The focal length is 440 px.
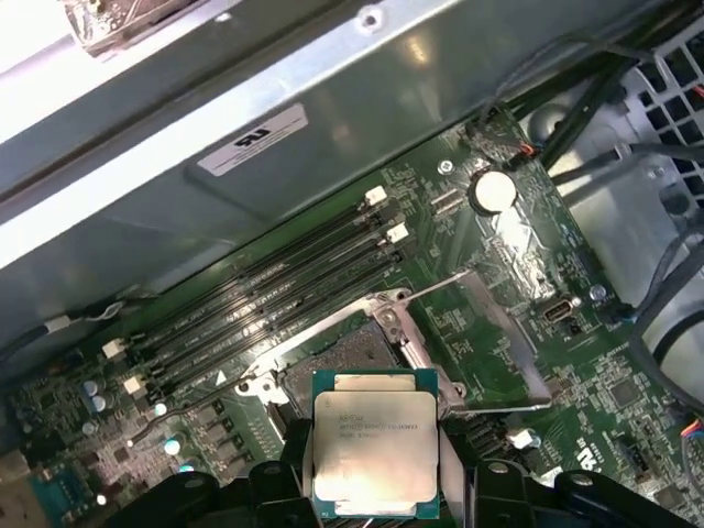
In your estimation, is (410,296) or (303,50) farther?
(410,296)

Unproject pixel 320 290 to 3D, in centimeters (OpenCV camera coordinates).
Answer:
(-1.5, 1.1, 22.3)

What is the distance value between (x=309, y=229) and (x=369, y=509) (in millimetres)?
129

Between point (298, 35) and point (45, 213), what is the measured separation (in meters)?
0.055

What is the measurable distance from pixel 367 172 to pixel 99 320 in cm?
15.1

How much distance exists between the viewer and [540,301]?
0.223 meters

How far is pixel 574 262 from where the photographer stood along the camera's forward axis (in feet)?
0.730

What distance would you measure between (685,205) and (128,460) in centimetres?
32.5

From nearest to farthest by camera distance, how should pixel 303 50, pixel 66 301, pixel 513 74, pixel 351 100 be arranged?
1. pixel 303 50
2. pixel 351 100
3. pixel 66 301
4. pixel 513 74

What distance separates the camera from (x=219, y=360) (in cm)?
22.4

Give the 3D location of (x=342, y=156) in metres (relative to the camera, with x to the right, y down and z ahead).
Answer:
(-0.003, -0.045, 0.177)

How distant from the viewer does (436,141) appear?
224mm

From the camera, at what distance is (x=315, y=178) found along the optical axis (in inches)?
7.34

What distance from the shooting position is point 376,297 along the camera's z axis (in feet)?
0.717

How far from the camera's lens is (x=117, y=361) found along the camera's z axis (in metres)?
0.220

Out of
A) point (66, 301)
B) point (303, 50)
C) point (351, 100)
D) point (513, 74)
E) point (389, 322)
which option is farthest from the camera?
point (389, 322)

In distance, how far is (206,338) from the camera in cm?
22.4

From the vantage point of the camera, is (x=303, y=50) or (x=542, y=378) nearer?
(x=303, y=50)

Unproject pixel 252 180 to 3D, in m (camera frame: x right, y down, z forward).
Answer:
(-0.032, -0.029, 0.145)

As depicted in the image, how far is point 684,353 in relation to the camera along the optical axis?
0.234 meters

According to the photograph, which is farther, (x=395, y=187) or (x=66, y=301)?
(x=395, y=187)

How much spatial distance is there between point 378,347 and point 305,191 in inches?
3.33

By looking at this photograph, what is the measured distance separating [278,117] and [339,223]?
0.114 metres
